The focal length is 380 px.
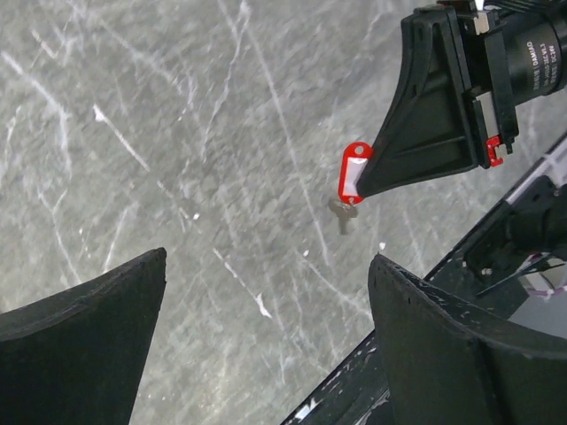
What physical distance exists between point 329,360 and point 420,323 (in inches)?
16.37

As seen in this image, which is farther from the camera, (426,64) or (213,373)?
(213,373)

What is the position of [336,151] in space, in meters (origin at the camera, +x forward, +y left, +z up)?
(0.512, -0.070, 0.081)

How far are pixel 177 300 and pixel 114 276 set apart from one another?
34.9cm

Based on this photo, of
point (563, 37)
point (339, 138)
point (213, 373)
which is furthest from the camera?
point (339, 138)

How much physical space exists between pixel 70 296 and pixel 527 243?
570 millimetres

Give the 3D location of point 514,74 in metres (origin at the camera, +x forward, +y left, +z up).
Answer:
(0.222, -0.135, 0.080)

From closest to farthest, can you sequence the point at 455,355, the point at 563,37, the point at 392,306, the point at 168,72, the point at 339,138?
the point at 455,355, the point at 392,306, the point at 563,37, the point at 168,72, the point at 339,138

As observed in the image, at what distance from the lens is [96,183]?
43.5 cm

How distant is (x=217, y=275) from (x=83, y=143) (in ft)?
0.713

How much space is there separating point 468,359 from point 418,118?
210 millimetres

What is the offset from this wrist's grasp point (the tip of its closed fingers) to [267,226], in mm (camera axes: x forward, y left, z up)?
(328, 14, 1)

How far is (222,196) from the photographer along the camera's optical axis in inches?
18.44

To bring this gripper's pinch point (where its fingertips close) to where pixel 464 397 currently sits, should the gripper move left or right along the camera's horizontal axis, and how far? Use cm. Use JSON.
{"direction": "right", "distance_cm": 4.0}

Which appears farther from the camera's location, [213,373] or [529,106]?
[529,106]

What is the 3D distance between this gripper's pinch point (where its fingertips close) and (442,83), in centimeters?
16.6

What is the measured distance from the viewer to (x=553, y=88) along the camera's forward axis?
236 millimetres

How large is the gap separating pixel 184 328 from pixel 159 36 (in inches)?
14.01

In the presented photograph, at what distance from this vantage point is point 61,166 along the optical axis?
42.9 centimetres

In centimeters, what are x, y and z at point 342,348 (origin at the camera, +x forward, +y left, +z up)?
(48.2, -7.4, -17.2)

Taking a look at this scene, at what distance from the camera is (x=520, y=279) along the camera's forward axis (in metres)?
0.553

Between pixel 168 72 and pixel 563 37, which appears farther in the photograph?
pixel 168 72

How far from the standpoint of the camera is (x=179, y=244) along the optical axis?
0.449 meters

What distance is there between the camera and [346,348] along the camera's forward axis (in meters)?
0.483

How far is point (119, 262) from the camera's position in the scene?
1.416 feet

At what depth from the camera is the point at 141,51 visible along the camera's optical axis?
466mm

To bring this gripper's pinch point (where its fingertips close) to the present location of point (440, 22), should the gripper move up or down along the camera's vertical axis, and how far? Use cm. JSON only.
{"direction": "up", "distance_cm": 12.5}
